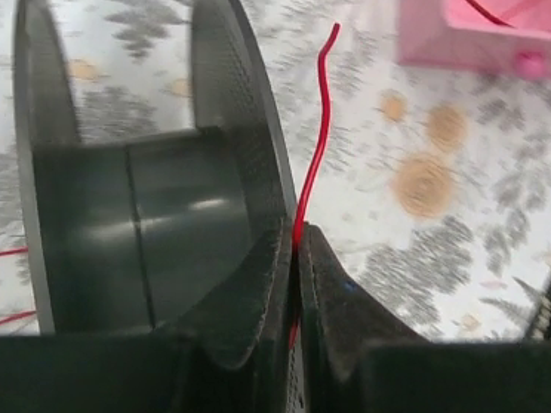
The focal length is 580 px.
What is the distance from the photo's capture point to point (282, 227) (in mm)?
140

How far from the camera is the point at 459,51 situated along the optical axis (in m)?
0.334

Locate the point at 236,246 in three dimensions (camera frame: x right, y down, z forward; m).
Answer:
(-0.013, 0.014, 0.203)

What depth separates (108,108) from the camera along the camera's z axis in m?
0.338

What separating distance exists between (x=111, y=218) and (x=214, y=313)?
0.378 ft

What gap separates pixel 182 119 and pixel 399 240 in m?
0.153

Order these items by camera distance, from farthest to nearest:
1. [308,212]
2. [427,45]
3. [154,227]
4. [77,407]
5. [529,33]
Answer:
[308,212] → [427,45] → [529,33] → [154,227] → [77,407]

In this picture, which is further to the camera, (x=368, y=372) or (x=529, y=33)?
(x=529, y=33)

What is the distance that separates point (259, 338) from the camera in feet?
0.256

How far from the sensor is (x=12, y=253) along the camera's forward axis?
12.89 inches

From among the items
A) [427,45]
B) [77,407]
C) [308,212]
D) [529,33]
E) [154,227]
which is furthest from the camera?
[308,212]

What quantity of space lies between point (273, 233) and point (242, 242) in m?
0.071

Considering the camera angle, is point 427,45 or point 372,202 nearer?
point 427,45

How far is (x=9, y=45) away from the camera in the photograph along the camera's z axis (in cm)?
33.0

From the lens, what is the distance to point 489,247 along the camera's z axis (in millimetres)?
376

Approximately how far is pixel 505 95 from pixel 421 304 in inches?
5.97

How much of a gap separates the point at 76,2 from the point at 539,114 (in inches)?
12.11

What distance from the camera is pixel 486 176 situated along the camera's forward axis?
378 mm

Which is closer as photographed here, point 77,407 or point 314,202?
point 77,407

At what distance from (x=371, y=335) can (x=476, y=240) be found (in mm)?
318

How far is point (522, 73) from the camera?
1.138 feet

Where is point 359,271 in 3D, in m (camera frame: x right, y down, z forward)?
(0.052, 0.040, 0.361)

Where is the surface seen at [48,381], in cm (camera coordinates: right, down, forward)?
(-1.2, 1.0, 3.3)
